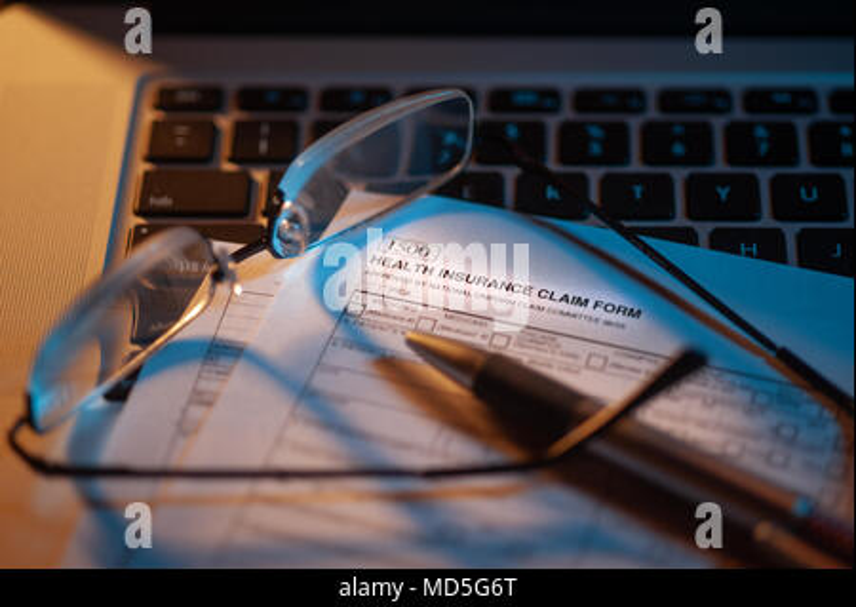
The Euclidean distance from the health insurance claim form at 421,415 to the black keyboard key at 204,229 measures 6.8 cm.
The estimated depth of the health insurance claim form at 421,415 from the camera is 22.0 cm.
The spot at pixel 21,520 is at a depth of 21.4 cm.
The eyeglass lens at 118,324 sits 22.6 cm from the camera.
